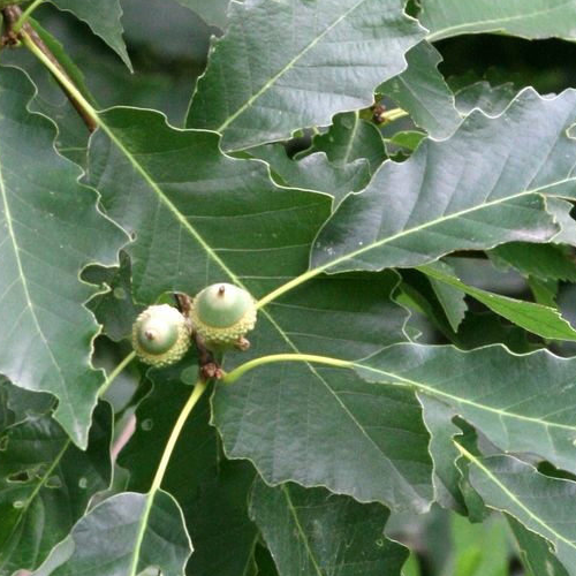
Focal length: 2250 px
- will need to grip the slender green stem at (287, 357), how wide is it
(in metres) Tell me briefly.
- I'd put it at 0.002 m.
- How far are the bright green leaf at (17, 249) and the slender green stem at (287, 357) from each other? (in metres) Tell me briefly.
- ~0.087 m
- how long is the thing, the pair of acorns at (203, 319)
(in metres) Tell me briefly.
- About 0.038 m.
